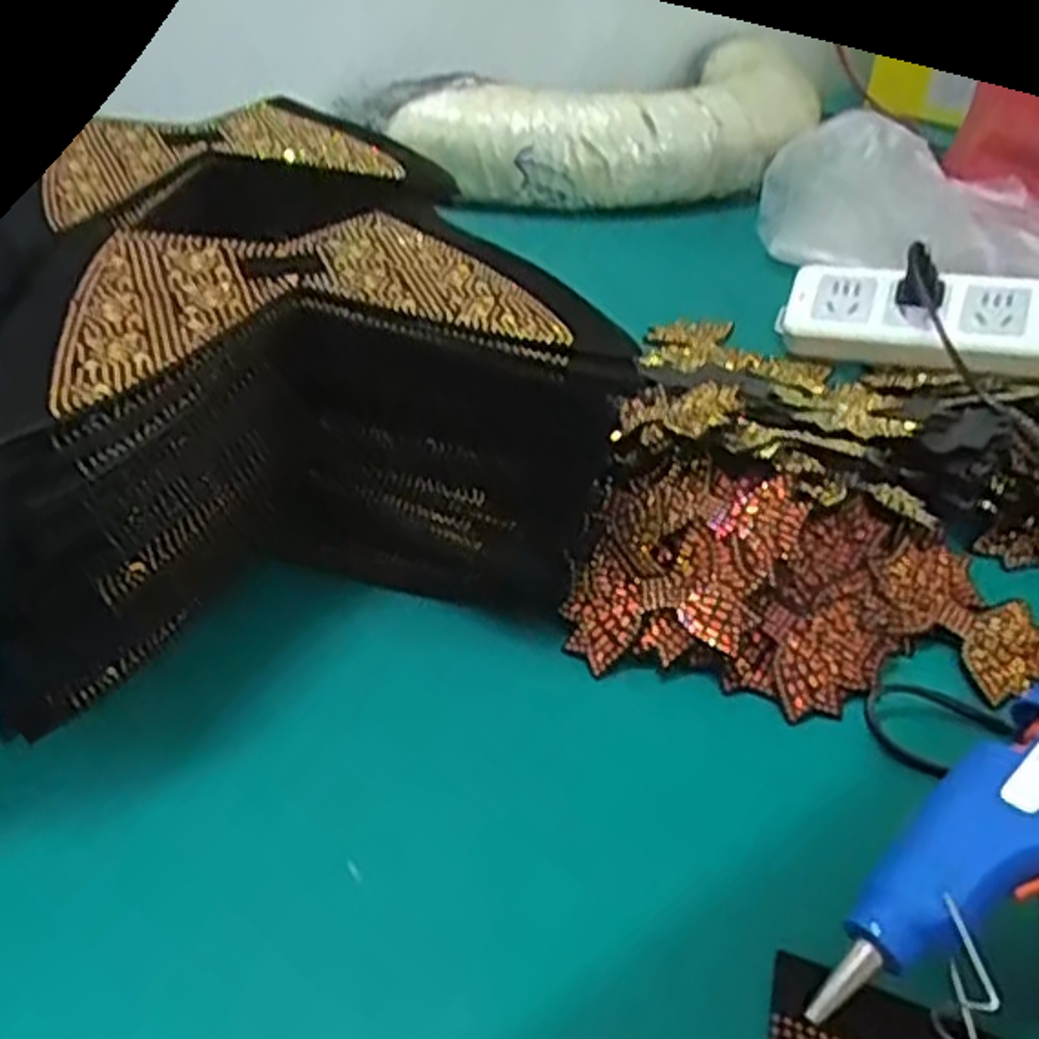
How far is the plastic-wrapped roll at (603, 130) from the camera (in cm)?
84.7
